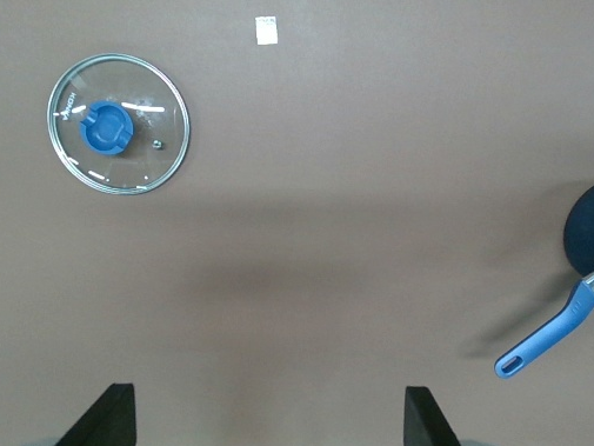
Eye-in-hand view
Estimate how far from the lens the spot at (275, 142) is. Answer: I'd estimate 58.0 cm.
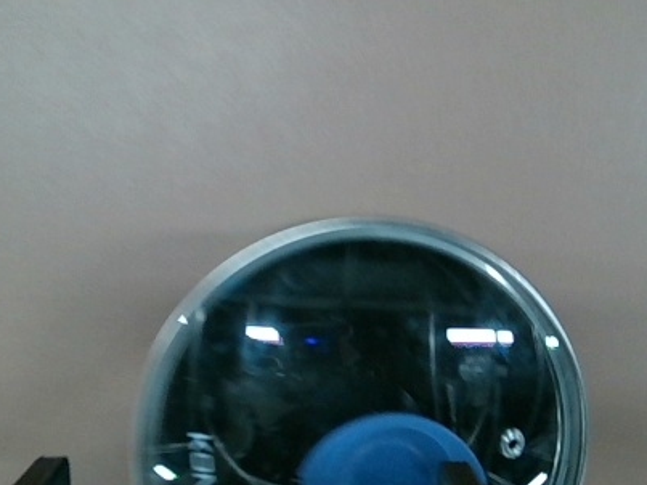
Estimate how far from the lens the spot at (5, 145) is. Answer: I'd estimate 29.4 cm.
